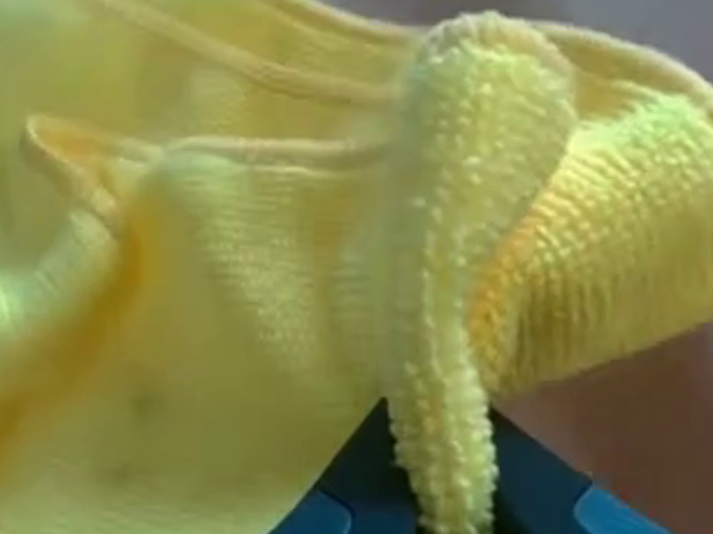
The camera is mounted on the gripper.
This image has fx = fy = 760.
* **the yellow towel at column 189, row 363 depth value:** 15 cm
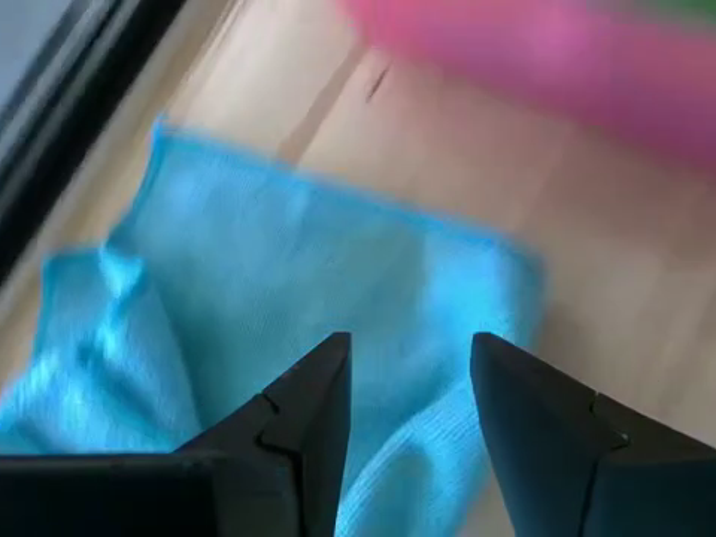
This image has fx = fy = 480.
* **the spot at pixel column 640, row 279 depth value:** 15 cm
